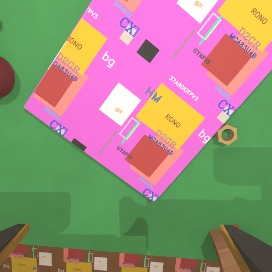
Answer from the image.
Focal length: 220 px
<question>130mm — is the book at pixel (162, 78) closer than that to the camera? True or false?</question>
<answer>False.</answer>
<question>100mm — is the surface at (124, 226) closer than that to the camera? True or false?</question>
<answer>False.</answer>
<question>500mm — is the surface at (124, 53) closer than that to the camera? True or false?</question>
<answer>True.</answer>
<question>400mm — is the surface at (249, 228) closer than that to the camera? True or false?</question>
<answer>True.</answer>
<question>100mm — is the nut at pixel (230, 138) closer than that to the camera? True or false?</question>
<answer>False.</answer>
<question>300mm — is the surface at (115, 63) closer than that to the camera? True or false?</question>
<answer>True.</answer>
